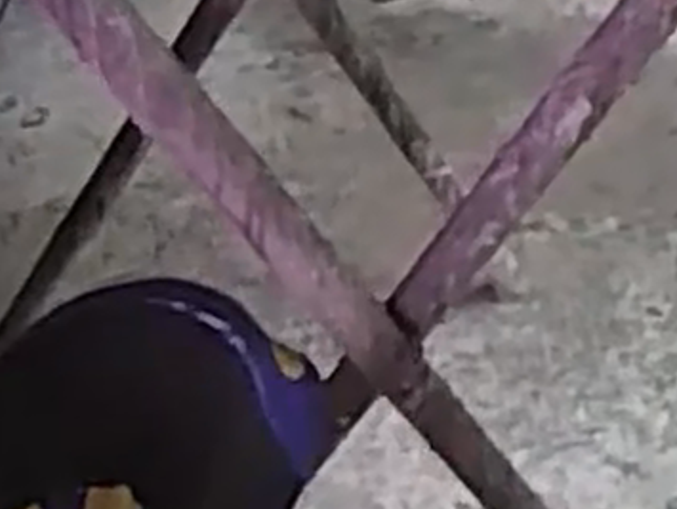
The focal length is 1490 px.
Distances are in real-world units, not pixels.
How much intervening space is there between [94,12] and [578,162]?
96.6cm

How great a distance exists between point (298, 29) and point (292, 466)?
1.131 metres

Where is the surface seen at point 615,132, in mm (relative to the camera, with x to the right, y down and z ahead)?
(284, -125, 1519)

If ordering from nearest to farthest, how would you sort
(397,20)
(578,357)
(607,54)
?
(607,54) < (578,357) < (397,20)

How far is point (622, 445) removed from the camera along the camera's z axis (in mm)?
1209

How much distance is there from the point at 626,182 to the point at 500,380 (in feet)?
0.974

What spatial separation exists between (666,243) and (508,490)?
694mm

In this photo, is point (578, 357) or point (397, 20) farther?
point (397, 20)

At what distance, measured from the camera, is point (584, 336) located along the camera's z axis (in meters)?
1.295

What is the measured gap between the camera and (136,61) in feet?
1.815

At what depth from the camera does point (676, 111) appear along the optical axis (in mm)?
1562

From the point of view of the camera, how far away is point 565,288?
1.335m

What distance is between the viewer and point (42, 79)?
63.67 inches

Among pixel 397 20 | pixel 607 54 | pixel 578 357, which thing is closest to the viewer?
pixel 607 54

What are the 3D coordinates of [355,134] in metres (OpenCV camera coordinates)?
(0.018, -0.124, 1.526)

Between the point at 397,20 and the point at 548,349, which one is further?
the point at 397,20

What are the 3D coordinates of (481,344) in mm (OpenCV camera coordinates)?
(124, 77, 1290)

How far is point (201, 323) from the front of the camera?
2.056 ft

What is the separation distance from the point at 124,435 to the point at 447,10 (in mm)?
1198

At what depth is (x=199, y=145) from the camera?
1.892 ft

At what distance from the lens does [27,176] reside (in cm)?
149.6

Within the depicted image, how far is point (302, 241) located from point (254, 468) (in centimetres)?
9.8

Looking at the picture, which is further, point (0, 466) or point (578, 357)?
point (578, 357)
